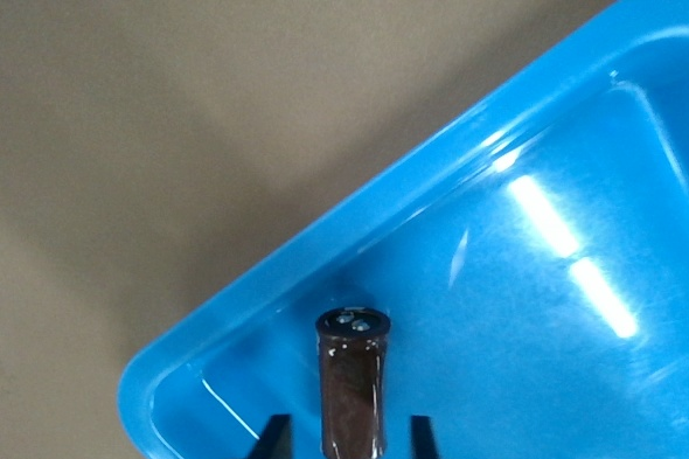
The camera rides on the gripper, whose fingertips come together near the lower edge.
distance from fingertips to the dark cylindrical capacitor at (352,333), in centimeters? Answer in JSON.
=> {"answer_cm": 4.6}
